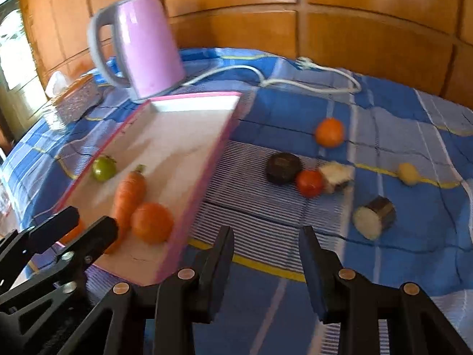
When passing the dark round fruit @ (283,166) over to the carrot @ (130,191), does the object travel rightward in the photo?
No.

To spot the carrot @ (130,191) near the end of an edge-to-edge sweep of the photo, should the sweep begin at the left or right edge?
Right.

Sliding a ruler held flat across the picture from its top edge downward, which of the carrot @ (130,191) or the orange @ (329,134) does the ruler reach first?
The orange.

